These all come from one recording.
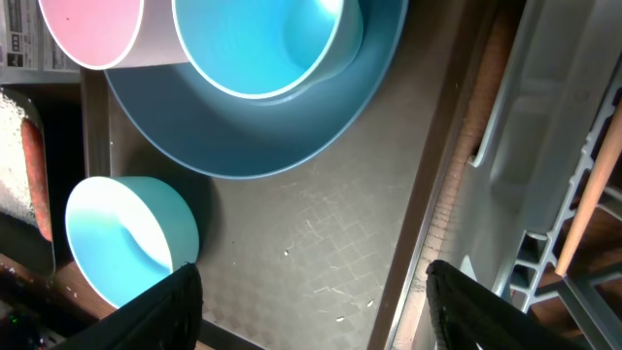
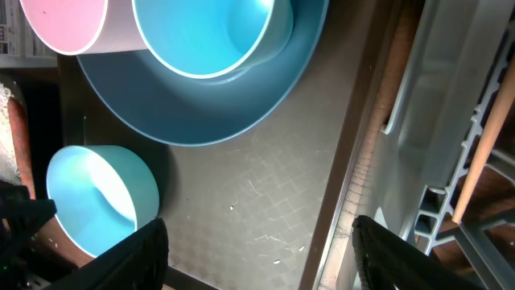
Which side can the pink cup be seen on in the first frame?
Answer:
Left
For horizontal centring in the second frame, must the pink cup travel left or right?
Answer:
Right
